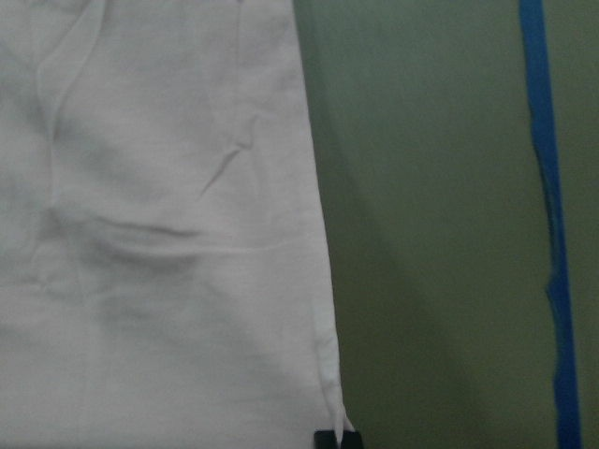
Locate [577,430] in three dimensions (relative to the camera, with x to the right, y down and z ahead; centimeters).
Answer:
(11.9, 9.0, 18.5)

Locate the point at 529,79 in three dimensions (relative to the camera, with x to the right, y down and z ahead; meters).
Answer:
(0.095, -0.060, 0.180)

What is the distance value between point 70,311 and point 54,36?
0.122 m

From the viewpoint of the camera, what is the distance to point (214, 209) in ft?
0.618

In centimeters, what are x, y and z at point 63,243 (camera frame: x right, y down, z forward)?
(-10.6, 0.9, 19.3)

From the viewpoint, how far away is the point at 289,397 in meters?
0.187

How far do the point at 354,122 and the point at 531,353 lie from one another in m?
0.124

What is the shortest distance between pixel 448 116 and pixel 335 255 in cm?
7.6

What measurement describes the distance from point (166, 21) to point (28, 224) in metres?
0.108

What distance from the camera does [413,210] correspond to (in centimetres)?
18.4

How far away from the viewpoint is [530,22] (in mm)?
178

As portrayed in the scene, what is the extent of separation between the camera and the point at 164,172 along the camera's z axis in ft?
0.619

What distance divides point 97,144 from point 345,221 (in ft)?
0.372

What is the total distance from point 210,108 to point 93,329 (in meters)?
0.112

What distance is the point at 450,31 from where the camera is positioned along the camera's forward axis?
0.179 m

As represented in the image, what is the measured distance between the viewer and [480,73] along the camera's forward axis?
0.180m

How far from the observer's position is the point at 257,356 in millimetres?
188

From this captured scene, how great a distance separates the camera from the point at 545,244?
18.3 cm
